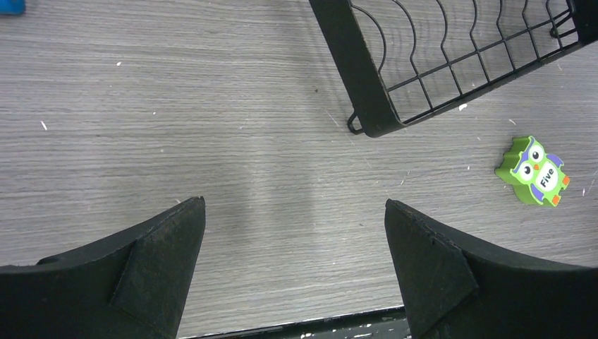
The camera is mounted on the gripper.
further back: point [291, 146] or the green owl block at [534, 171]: the green owl block at [534, 171]
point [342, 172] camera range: 10.8 inches
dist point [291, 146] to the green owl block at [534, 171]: 9.8 inches
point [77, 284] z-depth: 2.5 inches
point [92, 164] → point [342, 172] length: 7.9 inches
